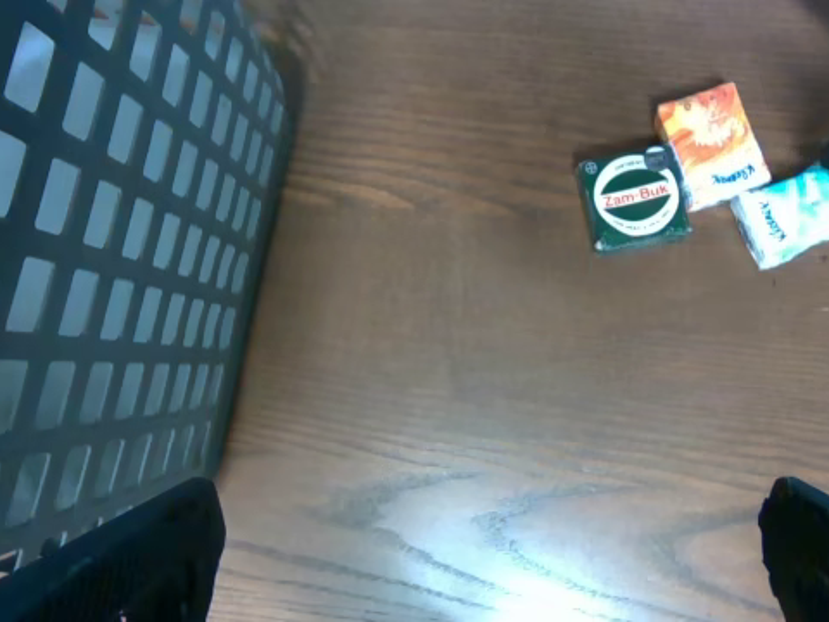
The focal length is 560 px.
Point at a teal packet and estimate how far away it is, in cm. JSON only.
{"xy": [805, 209], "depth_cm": 35.4}
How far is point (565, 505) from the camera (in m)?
0.375
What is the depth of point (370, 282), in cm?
40.2
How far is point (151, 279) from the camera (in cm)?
25.7
